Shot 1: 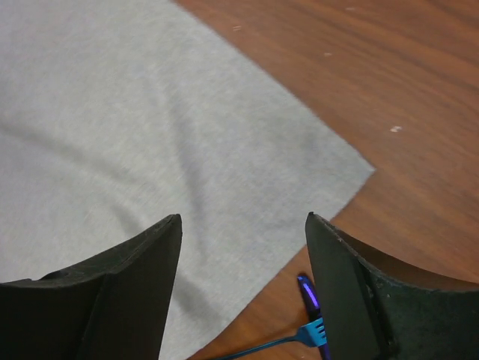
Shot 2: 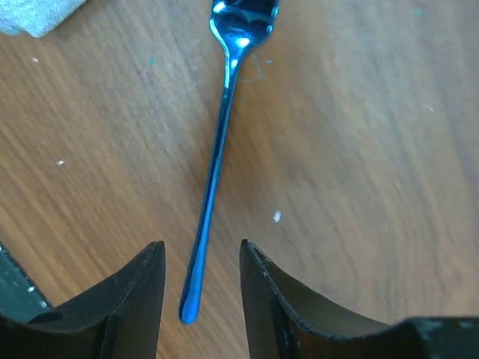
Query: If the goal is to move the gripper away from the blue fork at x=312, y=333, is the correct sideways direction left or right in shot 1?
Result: Left
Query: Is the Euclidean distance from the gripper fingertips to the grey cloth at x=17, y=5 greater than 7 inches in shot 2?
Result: No
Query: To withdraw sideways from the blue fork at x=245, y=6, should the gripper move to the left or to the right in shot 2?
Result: Left
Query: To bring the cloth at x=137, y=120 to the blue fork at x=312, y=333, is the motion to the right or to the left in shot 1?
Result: Right
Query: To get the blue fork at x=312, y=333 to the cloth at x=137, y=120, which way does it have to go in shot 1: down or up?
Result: Up
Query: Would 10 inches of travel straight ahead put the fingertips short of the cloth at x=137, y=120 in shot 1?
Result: No
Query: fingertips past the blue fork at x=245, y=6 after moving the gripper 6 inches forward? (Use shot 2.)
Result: Yes
